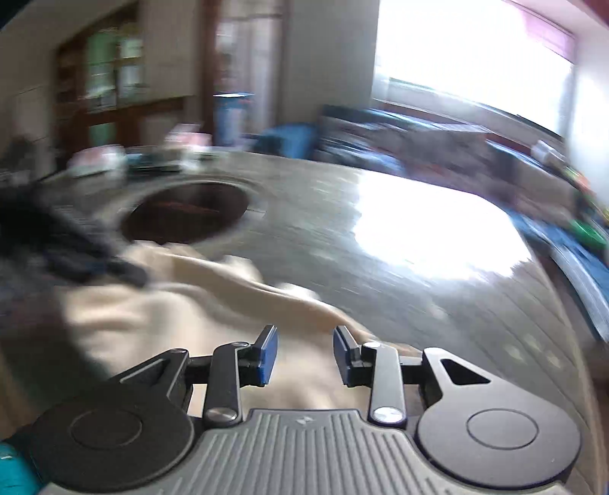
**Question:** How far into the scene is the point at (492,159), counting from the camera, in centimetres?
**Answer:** The point at (492,159) sits about 165.9 centimetres away.

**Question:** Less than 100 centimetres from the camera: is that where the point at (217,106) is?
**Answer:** nope

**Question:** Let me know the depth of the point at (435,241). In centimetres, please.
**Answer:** I'd say 40.3 centimetres.

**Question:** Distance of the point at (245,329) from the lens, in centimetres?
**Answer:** 19.6 centimetres, roughly.

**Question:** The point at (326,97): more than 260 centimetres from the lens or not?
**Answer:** nope

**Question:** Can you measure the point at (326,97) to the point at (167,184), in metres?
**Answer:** Roughly 1.889 metres in a straight line.

